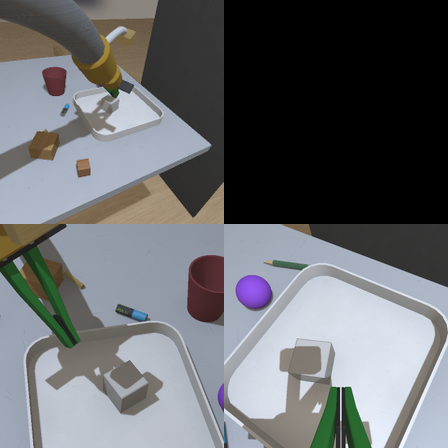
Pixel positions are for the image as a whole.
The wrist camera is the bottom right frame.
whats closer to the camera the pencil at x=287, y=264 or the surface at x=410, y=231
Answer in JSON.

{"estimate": "pencil at x=287, y=264"}

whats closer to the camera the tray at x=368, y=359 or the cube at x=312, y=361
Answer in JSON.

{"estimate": "cube"}

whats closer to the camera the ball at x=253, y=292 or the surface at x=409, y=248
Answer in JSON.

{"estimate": "ball at x=253, y=292"}

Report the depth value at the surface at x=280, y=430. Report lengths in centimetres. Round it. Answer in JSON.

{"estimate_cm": 23}

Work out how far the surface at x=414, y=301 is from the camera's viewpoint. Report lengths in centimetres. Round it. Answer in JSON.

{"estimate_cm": 26}

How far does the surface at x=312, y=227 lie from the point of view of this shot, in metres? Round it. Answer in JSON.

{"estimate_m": 0.84}

